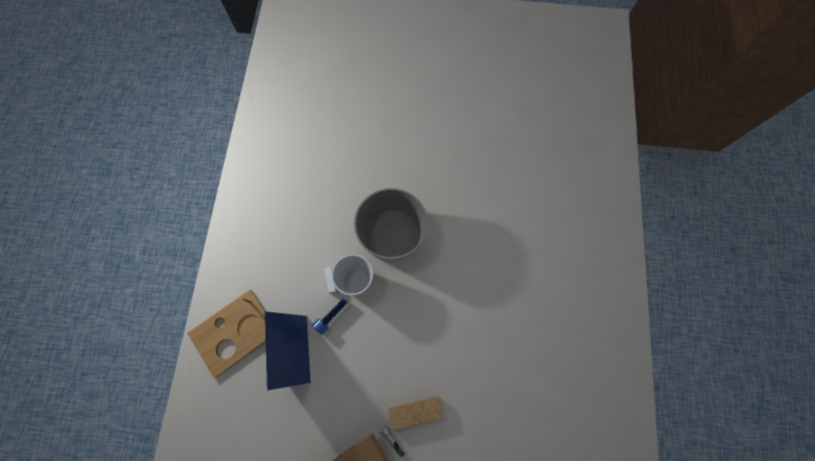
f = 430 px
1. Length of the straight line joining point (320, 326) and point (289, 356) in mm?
86 mm
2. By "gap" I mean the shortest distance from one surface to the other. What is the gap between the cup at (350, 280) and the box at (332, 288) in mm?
13 mm
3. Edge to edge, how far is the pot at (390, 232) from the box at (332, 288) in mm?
84 mm
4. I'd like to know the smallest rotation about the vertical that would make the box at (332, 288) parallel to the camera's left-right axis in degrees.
76 deg
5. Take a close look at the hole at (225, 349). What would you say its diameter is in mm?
40 mm
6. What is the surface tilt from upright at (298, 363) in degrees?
18 deg
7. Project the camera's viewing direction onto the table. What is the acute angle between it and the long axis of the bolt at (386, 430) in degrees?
40 deg
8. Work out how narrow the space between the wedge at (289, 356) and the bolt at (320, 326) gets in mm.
16 mm
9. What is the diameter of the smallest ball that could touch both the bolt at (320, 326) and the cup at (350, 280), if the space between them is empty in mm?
13 mm
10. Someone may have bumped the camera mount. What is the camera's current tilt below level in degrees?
73 deg
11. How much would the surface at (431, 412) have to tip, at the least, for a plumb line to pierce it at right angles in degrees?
0 deg
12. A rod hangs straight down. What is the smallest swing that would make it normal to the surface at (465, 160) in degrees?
0 deg
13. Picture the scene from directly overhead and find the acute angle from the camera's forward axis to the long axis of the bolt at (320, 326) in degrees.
41 deg
